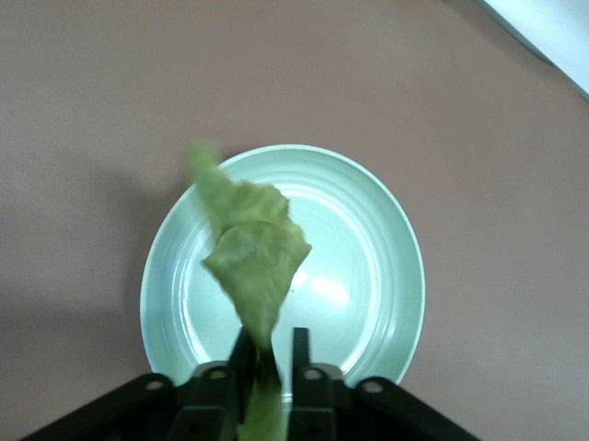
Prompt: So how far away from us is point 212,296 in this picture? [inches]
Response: In camera coordinates, point 212,296 has a depth of 9.1 in.

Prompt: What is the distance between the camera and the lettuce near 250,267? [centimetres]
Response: The estimated depth of the lettuce near 250,267 from the camera is 13.0 cm.

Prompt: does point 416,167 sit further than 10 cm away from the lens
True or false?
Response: True.

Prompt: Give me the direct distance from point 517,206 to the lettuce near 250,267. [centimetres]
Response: Going straight from point 517,206 to the lettuce near 250,267 covers 33.7 cm.

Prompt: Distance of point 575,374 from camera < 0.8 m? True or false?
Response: True.

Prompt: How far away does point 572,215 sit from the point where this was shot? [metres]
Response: The camera sees point 572,215 at a depth of 0.398 m.

